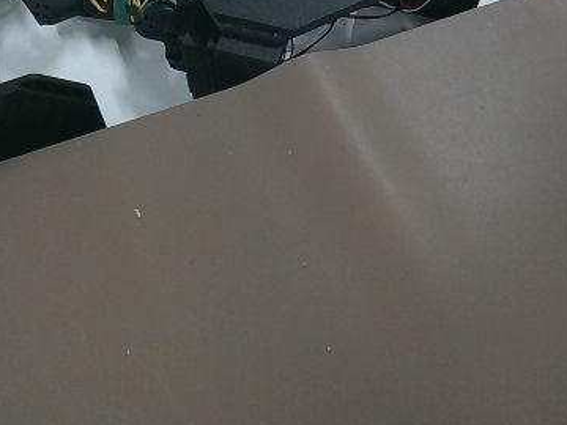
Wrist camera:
Question: Depth estimate for pixel (153, 175), please. [centimeters] Roughly is fine.
Answer: 52 centimetres

Question: How far from pixel (533, 35) is pixel (555, 0), in centimeters? Roughly is fine.
Answer: 4 centimetres

Question: Determine whether pixel (255, 27) is positioned at a distance of less than 25 centimetres from the camera.
Answer: no

Question: In this picture, how far from the camera is pixel (548, 156), in centimeters? Roughly is fine.
Answer: 52 centimetres

Question: What's the depth to pixel (533, 35), in centimeters? Roughly is fine.
Answer: 57 centimetres

